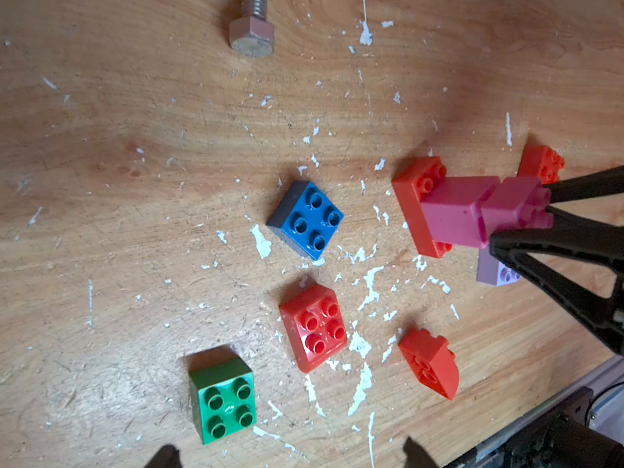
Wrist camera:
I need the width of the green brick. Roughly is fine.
around 3 centimetres
